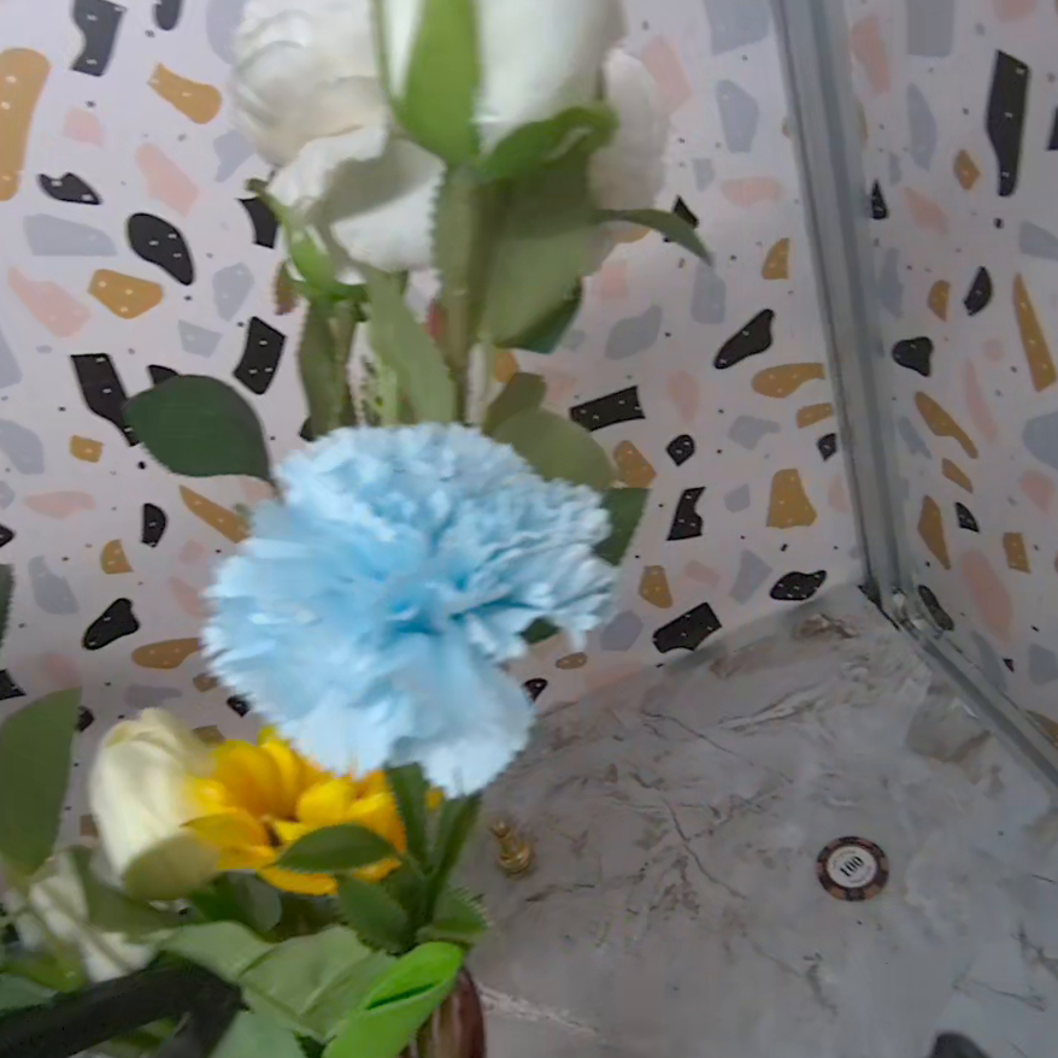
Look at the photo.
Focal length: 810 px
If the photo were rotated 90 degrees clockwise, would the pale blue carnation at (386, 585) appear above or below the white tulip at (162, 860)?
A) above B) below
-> B)
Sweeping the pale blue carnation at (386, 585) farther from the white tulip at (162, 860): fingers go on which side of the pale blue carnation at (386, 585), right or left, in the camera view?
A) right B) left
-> B)
